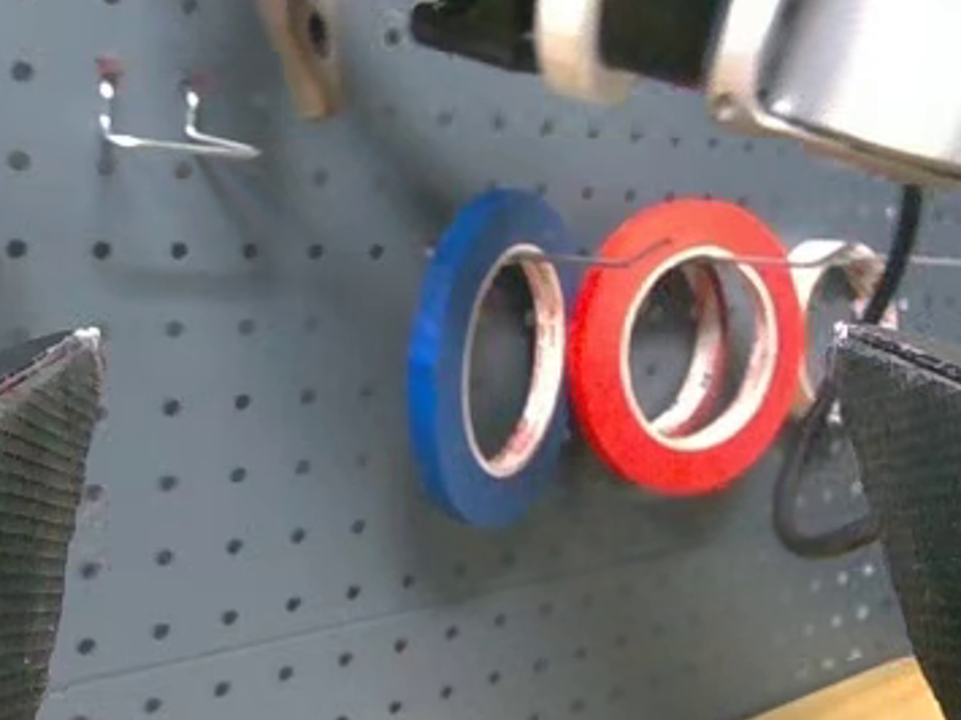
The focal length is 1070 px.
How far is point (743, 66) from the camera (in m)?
0.202
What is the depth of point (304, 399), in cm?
36.2
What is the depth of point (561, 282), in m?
0.397
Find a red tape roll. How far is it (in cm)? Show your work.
Position in the image: (675, 234)
Opposite edges: (686, 201), (686, 493)
Apparent size = 493 - 201 = 292 px
Actual size ≈ 12.3 cm
Depth = focal length * actual size / apparent size = 1070 * 12.3 / 292 = 45.1 cm
